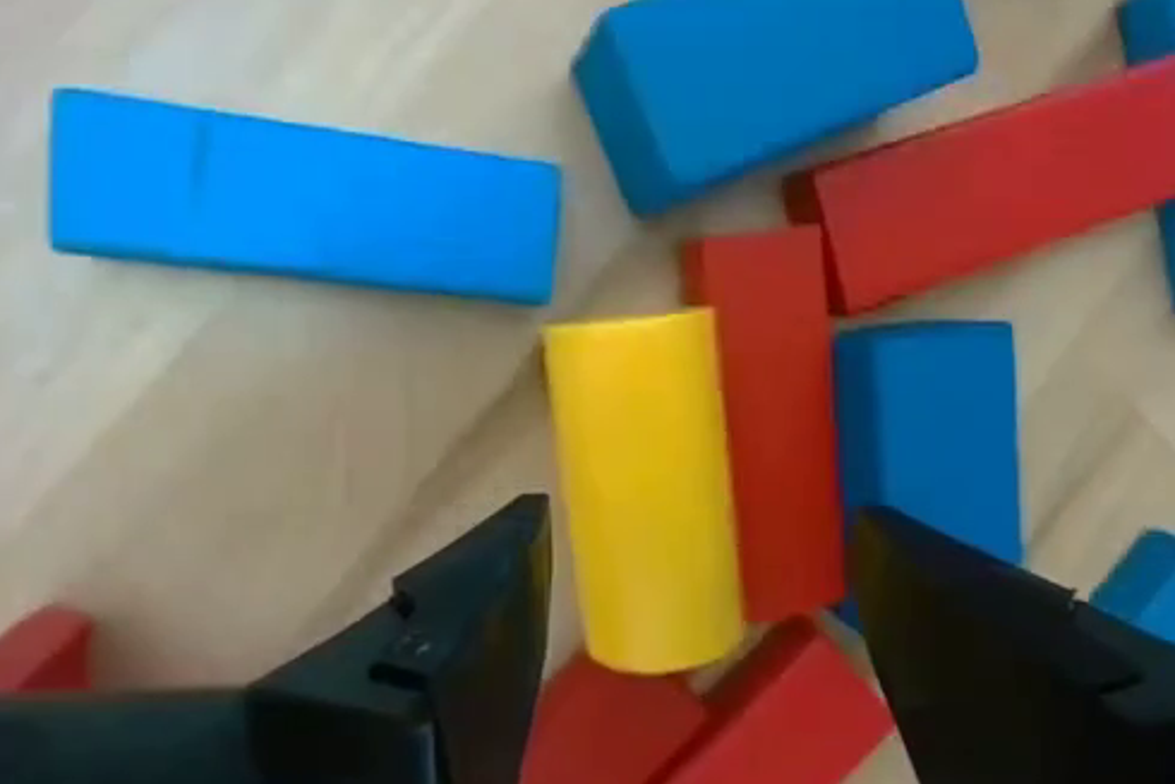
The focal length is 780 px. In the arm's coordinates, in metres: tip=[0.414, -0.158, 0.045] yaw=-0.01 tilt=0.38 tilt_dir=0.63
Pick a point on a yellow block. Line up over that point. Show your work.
Yellow block: at (641, 483)
Going straight down, the gripper lands at: (660, 511)
Gap right in the picture: about -0.003 m
Gap up in the picture: about 0.005 m
Picture right, in the arm's axes = (cos(yaw), sin(yaw)) = (cos(-0.01), sin(-0.01)) = (1.000, -0.010)
Picture up, in the arm's axes = (-sin(yaw), cos(yaw)) = (0.010, 1.000)
Move = gap right * picture right + gap up * picture up = -0.003 * (1.000, -0.010) + 0.005 * (0.010, 1.000) = (-0.003, 0.005) m
Target = tip + move = (0.414, -0.158) + (-0.003, 0.005) = (0.411, -0.153) m
Distance to move = sqrt((-0.003)^2 + 0.005^2) = 0.006 m
Lined up before the move (within 0.02 m)? 0.006 < 0.02, so yes
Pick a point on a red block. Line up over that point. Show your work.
Red block: at (778, 401)
Going straight down, the gripper lands at: (660, 511)
Gap right in the picture: about 0.027 m
Gap up in the picture: about 0.016 m
Picture right, in the arm's axes = (cos(yaw), sin(yaw)) = (cos(-0.01), sin(-0.01)) = (1.000, -0.010)
Picture up, in the arm's axes = (-sin(yaw), cos(yaw)) = (0.010, 1.000)
Move = gap right * picture right + gap up * picture up = 0.027 * (1.000, -0.010) + 0.016 * (0.010, 1.000) = (0.027, 0.016) m
Target = tip + move = (0.414, -0.158) + (0.027, 0.016) = (0.441, -0.142) m
Distance to move = sqrt(0.027^2 + 0.016^2) = 0.031 m
Lined up before the move (within 0.02 m)? 0.031 >= 0.02, so no
